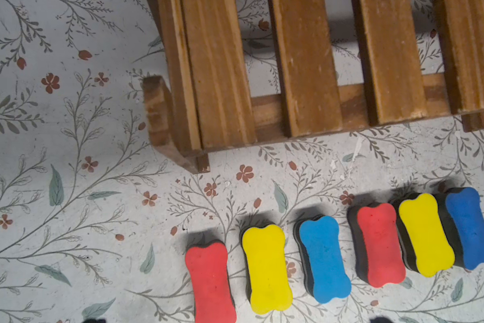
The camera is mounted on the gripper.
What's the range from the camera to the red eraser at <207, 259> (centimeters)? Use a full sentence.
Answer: Measured from the camera, the red eraser at <207, 259> is 23.6 cm away.
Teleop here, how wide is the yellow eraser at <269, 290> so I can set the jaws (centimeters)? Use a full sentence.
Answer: The width of the yellow eraser at <269, 290> is 3.3 cm.
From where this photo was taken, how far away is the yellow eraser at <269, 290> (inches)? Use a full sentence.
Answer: The z-distance from the camera to the yellow eraser at <269, 290> is 9.4 in.
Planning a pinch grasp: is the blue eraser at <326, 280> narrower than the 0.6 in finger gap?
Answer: No.
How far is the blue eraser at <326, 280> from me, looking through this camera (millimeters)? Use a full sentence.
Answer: The blue eraser at <326, 280> has a depth from the camera of 244 mm.
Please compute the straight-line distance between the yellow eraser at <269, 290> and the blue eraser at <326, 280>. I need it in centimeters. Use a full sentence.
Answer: The actual distance between the yellow eraser at <269, 290> and the blue eraser at <326, 280> is close to 5.2 cm.
